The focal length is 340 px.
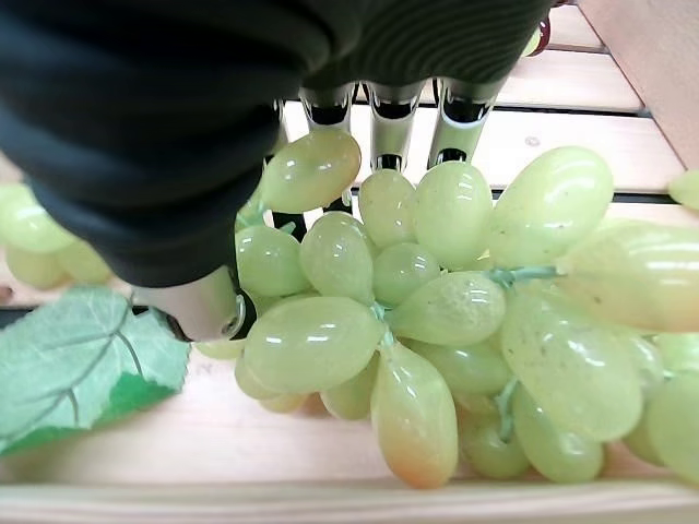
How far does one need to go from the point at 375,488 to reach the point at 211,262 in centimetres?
10.7

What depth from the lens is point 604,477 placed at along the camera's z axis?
12.6 cm

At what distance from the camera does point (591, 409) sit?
9.8cm

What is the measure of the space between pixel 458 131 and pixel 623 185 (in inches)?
6.50

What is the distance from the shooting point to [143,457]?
14.0cm

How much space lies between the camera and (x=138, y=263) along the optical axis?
2.50 inches

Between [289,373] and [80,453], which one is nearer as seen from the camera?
[289,373]

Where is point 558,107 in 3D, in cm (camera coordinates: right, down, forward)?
(15.8, -12.0, 24.3)

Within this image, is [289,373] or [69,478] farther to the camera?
[69,478]

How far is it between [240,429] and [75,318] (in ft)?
0.286

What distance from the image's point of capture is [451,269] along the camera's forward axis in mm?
114

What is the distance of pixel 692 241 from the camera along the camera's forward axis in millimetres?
92

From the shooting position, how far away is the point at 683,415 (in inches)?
4.09

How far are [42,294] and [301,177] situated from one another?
139mm

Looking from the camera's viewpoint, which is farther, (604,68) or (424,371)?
(604,68)

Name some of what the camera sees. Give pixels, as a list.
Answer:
- green leaf [76,360]

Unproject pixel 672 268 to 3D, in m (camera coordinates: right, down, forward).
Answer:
(0.090, -0.003, 0.091)

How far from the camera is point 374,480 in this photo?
13.4 cm
